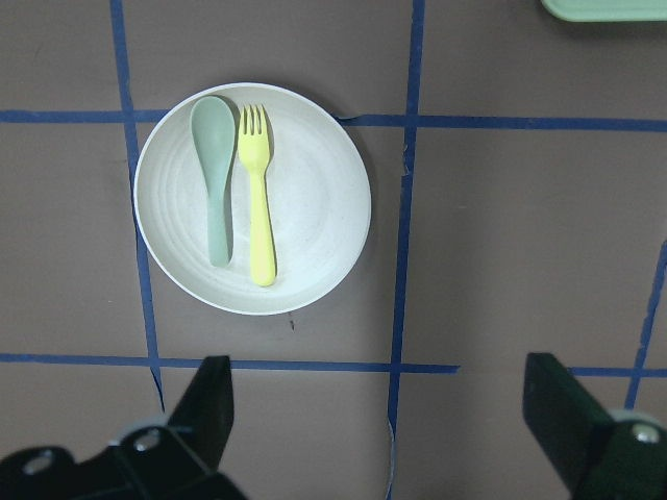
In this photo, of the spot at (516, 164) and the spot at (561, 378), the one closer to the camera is the spot at (561, 378).
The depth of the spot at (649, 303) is 456 mm.
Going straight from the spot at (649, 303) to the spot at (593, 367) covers 80 mm.
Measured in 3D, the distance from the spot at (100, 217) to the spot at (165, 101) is 121 mm.
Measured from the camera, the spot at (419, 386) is 484 mm away.
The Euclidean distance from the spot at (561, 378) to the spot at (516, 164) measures 325 mm.
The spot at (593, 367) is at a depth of 475 mm.
